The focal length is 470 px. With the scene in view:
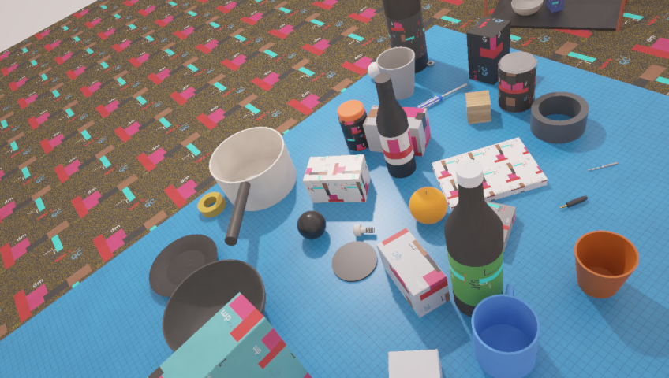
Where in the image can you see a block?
(478, 107)

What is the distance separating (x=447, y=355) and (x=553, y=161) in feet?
1.435

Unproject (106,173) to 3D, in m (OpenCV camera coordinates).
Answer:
(-1.206, -0.082, 2.467)

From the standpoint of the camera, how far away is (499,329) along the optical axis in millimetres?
703

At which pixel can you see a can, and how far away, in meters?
(517, 82), 0.944 meters

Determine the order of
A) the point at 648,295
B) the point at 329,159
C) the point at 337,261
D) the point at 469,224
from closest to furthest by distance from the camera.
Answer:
the point at 469,224 → the point at 648,295 → the point at 337,261 → the point at 329,159

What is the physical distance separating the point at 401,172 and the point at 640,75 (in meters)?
1.576

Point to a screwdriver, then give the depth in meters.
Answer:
[437, 98], 1.086 meters

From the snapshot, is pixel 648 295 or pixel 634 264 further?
pixel 648 295

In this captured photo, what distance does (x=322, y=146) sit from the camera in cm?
109.7

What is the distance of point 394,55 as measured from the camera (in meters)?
1.130

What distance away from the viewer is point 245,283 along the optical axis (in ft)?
2.816

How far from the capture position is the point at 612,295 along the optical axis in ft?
2.287

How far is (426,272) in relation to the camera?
720 mm

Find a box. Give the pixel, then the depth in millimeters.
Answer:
(414, 272), 727 millimeters

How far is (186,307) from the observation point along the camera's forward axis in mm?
847

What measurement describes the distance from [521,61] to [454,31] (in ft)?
1.247

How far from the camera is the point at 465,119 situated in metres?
1.034

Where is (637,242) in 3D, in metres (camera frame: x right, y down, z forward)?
(0.484, 0.085, 0.743)

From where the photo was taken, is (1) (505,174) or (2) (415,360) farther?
(1) (505,174)

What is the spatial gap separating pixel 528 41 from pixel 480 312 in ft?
6.608
